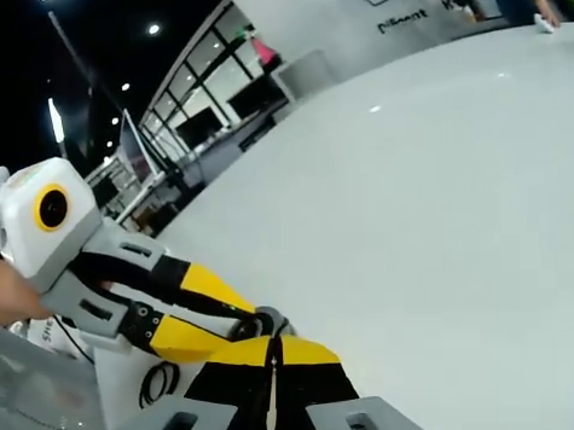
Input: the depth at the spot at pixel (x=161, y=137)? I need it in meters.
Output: Depth: 4.497 meters.
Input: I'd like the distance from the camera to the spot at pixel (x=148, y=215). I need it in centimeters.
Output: Depth: 336.7 centimeters.
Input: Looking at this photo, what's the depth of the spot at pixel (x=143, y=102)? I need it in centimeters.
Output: 390.1 centimeters, roughly.
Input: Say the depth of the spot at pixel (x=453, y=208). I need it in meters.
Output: The camera is 0.149 meters from the spot at pixel (x=453, y=208).
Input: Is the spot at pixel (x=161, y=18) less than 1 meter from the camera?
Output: no
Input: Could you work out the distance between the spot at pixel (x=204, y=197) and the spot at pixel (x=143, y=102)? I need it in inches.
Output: Estimated: 180.9 inches.
